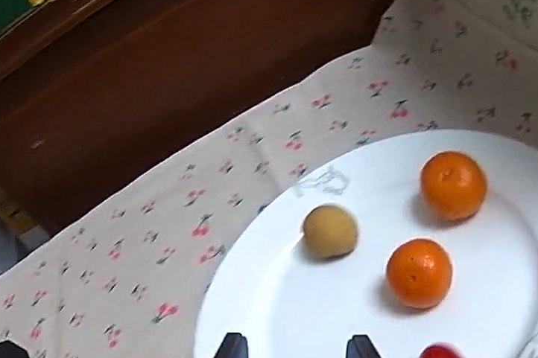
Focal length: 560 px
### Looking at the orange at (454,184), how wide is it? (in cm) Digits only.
3.4

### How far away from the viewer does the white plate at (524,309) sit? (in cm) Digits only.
21.9

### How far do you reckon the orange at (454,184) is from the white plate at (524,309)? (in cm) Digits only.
6.9

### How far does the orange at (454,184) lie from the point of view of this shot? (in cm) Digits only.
25.6

